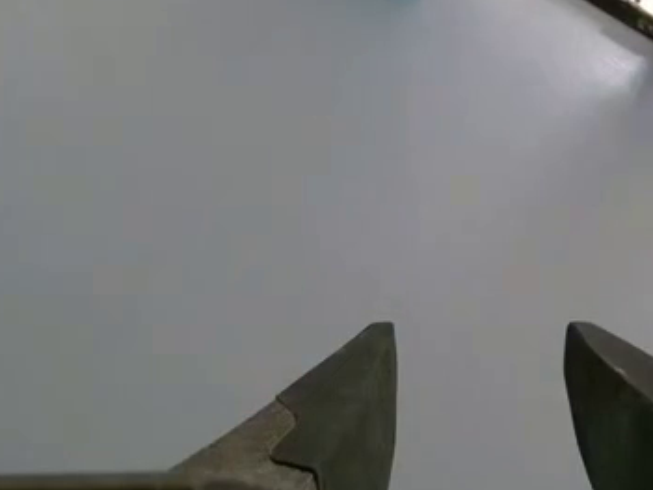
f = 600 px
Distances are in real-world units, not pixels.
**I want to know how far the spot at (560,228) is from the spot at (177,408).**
21.8 centimetres

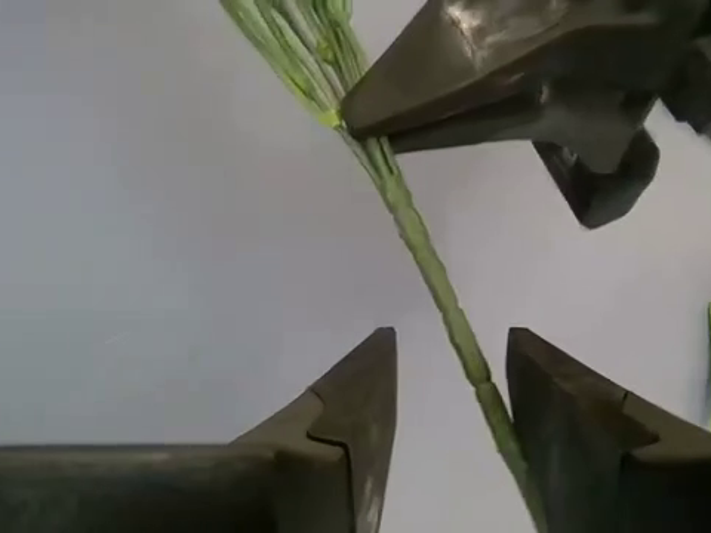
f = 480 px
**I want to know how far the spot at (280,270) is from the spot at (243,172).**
6.1 centimetres

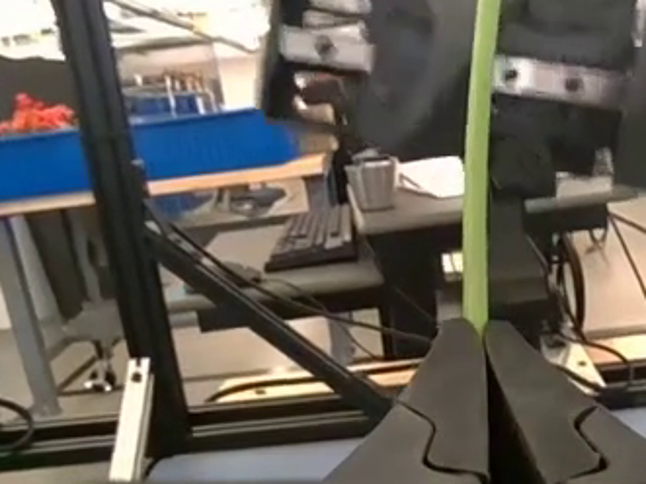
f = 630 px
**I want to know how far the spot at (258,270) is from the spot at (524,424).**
100.5 centimetres

